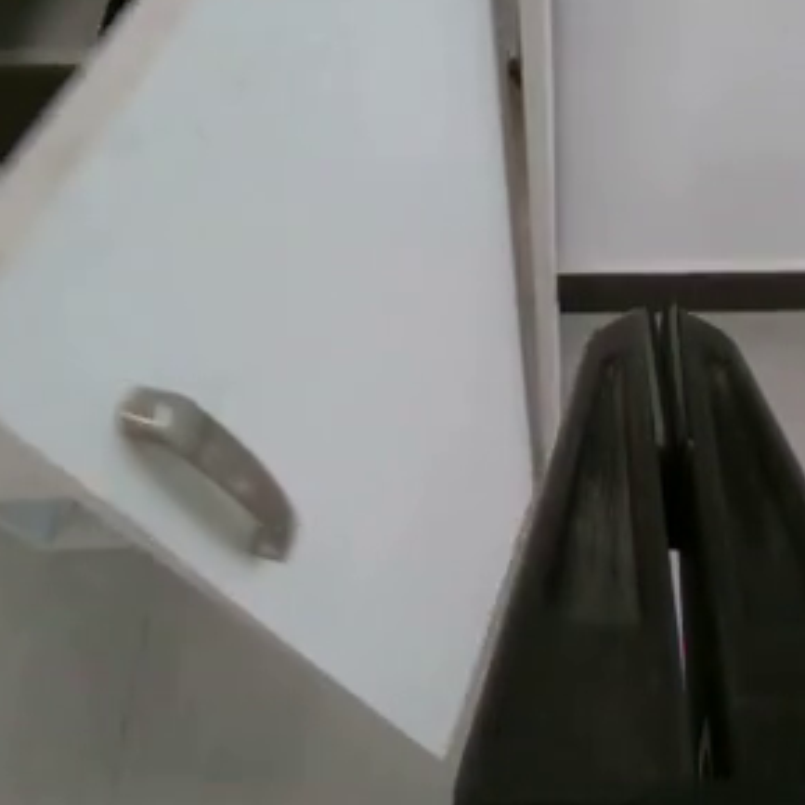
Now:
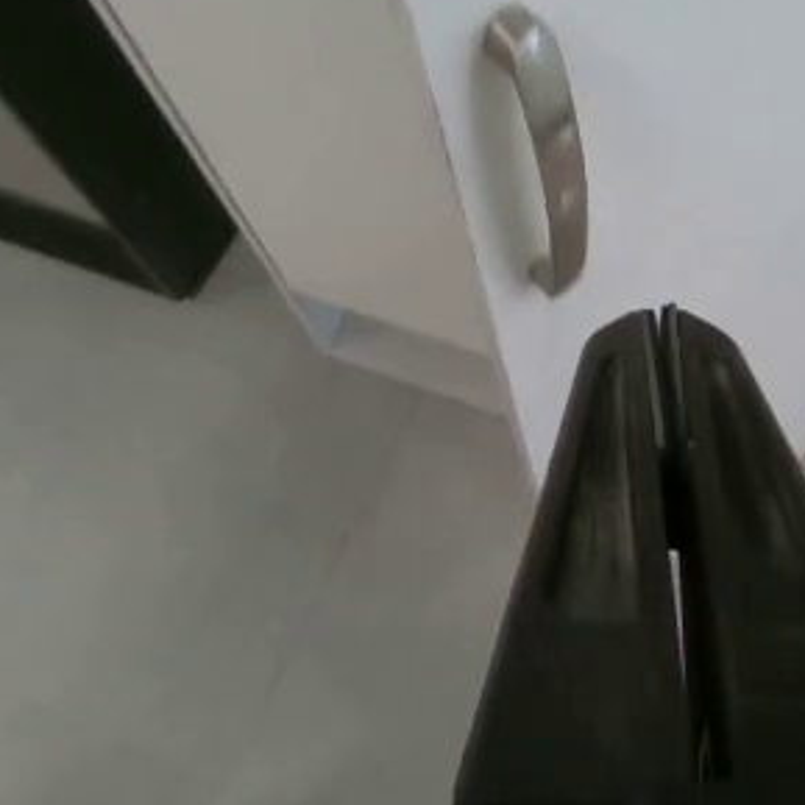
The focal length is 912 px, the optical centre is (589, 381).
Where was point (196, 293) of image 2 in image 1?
out of view
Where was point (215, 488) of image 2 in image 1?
out of view
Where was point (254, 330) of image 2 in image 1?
out of view
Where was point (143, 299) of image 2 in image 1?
out of view
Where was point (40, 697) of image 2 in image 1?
out of view
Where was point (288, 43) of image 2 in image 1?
out of view
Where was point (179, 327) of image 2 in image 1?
out of view
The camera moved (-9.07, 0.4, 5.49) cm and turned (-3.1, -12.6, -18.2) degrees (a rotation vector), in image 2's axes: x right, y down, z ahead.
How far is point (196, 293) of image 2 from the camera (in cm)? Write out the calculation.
In image 1: out of view, so can't triangulate
Estimated depth ≈ 114.2 cm
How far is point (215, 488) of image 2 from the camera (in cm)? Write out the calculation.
In image 1: out of view, so can't triangulate
Estimated depth ≈ 107.6 cm
